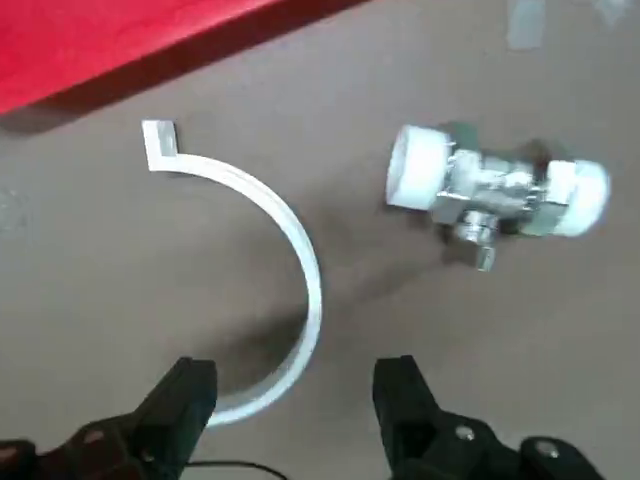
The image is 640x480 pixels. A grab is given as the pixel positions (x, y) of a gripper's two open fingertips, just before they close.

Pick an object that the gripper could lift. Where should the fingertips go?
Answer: [[458, 275], [496, 131]]

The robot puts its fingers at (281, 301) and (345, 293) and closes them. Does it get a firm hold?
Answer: Yes

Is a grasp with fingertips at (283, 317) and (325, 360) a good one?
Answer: Yes

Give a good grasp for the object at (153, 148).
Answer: [[283, 268], [335, 261]]

